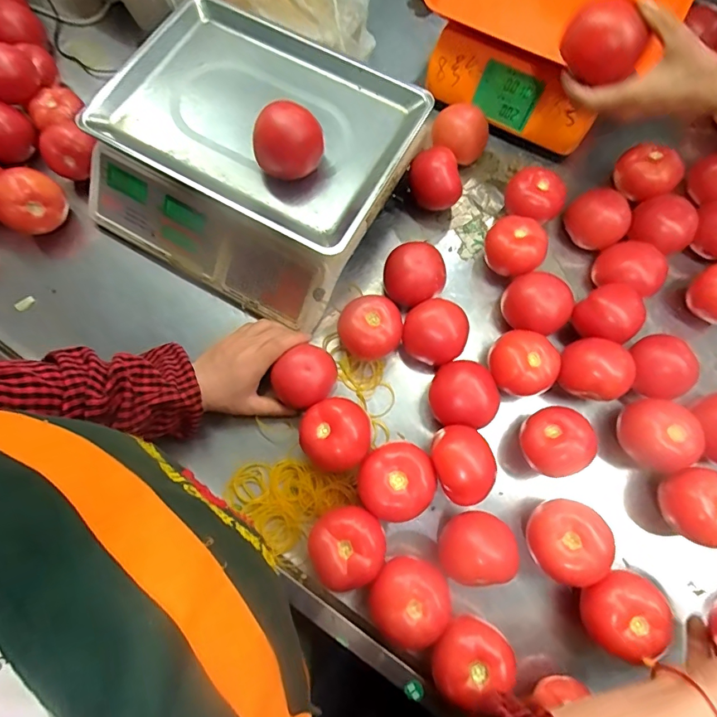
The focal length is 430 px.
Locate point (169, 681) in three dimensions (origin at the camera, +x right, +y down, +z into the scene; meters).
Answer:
(-0.086, 0.147, 0.200)

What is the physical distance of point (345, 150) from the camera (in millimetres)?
485

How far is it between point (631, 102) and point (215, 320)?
19.93 inches

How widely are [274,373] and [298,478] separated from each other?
0.12 metres

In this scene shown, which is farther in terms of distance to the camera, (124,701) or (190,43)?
(190,43)

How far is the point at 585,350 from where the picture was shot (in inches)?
18.74

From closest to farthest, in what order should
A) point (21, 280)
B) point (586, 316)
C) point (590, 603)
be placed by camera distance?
point (590, 603)
point (586, 316)
point (21, 280)

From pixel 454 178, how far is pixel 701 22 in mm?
441

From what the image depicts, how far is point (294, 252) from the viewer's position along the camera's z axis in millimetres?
472

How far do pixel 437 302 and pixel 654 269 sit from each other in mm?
264

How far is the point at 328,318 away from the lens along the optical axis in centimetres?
55.2

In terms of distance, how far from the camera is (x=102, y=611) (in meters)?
0.20

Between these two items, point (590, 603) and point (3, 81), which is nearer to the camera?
point (590, 603)

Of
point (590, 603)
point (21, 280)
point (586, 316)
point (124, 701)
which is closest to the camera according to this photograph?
point (124, 701)

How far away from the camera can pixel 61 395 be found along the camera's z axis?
0.37m

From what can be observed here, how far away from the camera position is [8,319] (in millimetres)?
529

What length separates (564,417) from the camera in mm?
453

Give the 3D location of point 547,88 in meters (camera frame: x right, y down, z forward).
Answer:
(0.243, -0.347, 0.542)

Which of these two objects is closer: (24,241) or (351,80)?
(351,80)

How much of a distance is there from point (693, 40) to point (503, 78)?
0.23m

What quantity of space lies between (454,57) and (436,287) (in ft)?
1.06

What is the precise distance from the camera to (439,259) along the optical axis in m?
0.50

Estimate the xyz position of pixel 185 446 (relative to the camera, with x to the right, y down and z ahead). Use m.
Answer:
(-0.198, 0.100, 0.493)
